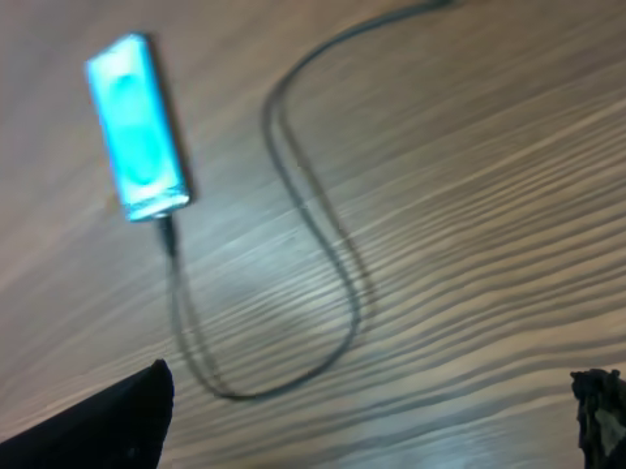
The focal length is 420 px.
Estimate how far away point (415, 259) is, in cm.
28.1
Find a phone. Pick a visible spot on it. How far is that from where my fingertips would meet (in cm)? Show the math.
Where the fingertips would meet: at (375, 388), depth: about 9.5 cm
Phone: at (150, 181), depth: about 35.4 cm
Forward = object depth - fingertip depth = 35.4 - 9.5 = 25.9 cm
Right of the fingertips: about -19.0 cm
Down from the fingertips: about -7.8 cm
Distance = sqrt(forward^2 + right^2 + down^2) = sqrt(25.9^2 + (-19.0)^2 + (-7.8)^2) = 33.1 cm
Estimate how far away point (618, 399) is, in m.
0.080
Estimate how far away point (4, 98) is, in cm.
42.7
